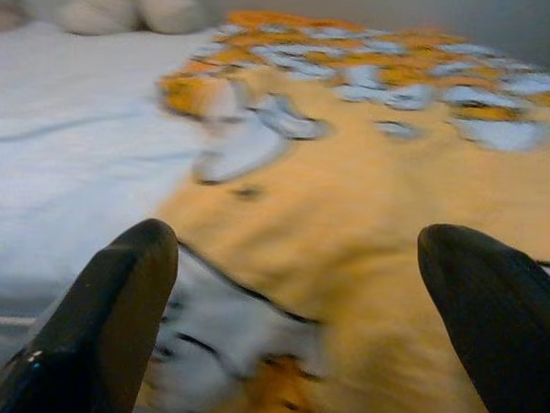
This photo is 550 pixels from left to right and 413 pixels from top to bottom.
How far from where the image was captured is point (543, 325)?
0.061 m

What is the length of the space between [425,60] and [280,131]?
636mm

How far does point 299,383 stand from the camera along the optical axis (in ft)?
1.132

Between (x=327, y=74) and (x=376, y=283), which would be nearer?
(x=376, y=283)

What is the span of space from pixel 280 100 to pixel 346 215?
206 mm

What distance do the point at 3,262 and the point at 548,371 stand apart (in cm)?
44.5

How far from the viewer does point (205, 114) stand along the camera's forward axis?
1.775 feet

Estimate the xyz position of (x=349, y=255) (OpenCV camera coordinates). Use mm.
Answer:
(64, 43, 326)

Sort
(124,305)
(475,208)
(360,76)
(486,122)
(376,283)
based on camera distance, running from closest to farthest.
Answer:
(124,305), (376,283), (475,208), (486,122), (360,76)

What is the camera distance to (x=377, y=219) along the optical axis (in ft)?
1.089

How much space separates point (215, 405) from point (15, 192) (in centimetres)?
32.4

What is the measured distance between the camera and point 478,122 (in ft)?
1.777

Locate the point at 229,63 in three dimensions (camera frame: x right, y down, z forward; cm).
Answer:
(-10.4, -32.5, 84.0)

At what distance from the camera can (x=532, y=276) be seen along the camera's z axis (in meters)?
0.070

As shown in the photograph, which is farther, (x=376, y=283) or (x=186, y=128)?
(x=186, y=128)

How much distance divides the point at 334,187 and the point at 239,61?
609mm

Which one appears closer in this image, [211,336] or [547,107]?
[211,336]

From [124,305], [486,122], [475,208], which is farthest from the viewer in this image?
[486,122]

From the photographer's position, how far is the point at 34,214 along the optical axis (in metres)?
0.400

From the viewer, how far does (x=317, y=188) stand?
1.175 ft

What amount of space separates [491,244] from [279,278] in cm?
26.5

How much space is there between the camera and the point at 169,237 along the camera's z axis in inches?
3.85

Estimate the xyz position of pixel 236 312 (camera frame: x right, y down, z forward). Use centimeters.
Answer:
(-3.5, 9.7, 34.2)
